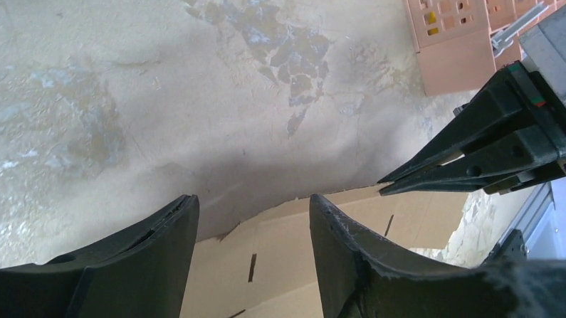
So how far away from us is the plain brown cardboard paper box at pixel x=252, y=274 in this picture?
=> 26.3 cm, roughly.
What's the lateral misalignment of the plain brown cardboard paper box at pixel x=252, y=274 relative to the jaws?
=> Maybe 0.6 cm to the left.
